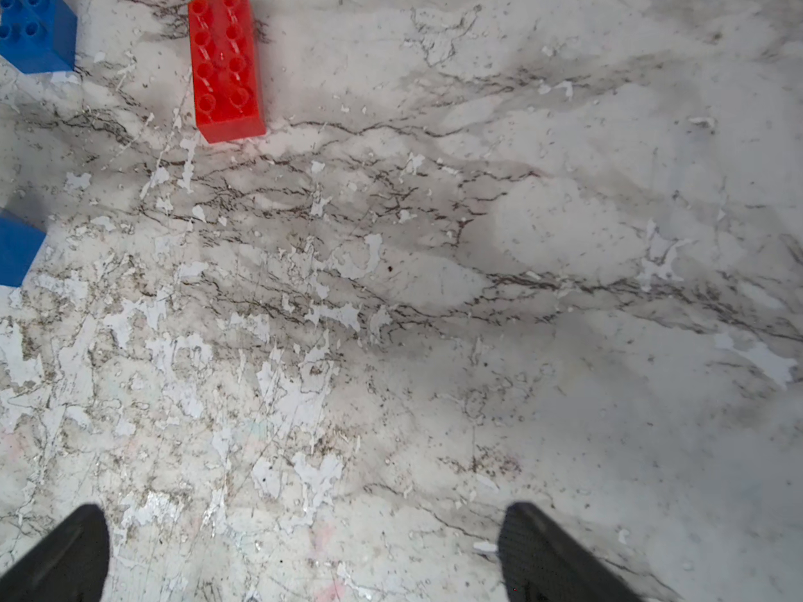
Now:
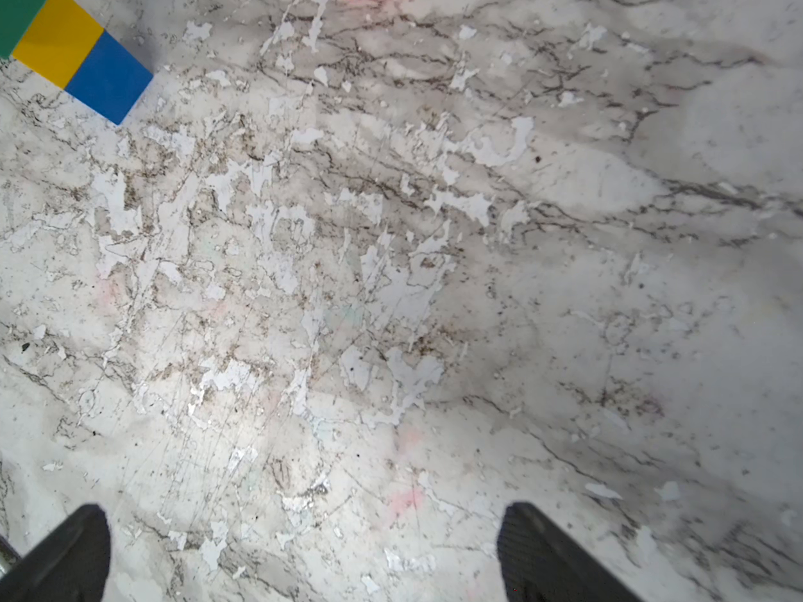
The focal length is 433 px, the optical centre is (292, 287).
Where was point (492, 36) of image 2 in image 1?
[338, 168]
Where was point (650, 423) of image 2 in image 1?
[512, 479]
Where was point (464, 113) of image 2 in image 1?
[325, 235]
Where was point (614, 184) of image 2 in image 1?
[451, 283]
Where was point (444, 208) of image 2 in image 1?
[322, 319]
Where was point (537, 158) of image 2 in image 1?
[389, 267]
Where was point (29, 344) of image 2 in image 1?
out of view
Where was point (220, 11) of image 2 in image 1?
[97, 161]
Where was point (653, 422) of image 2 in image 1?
[514, 478]
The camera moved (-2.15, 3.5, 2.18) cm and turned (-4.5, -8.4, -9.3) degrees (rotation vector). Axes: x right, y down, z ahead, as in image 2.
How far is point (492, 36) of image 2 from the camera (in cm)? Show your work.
Same point in image 1: (338, 168)
Lens distortion: small, but non-square pixels can throw off triangulation
Estimated depth ~ 18.6 cm
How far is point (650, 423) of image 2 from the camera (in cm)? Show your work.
Same point in image 1: (512, 479)
Lens distortion: small, but non-square pixels can throw off triangulation
Estimated depth ~ 16.3 cm
